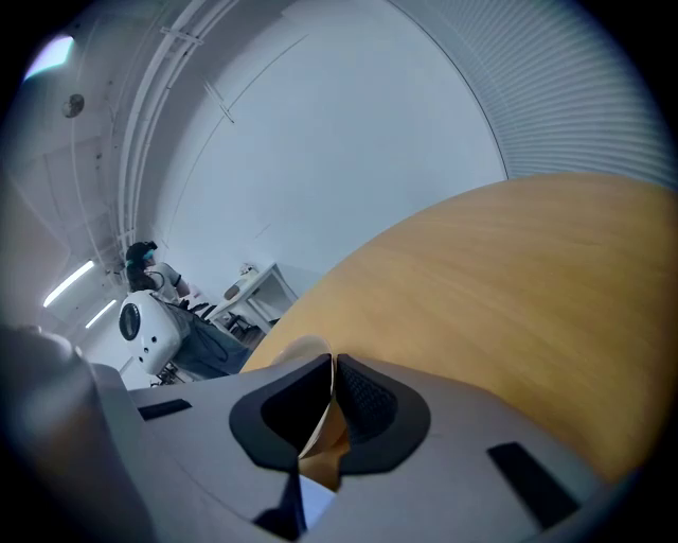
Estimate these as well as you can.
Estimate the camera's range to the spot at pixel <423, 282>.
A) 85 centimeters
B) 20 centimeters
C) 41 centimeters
B) 20 centimeters
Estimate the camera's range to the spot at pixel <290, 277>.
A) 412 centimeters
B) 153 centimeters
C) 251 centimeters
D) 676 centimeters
B) 153 centimeters
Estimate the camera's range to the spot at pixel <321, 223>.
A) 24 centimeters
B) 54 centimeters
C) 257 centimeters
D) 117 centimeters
D) 117 centimeters
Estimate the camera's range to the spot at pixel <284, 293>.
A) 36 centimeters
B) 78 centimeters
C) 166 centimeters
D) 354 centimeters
C) 166 centimeters
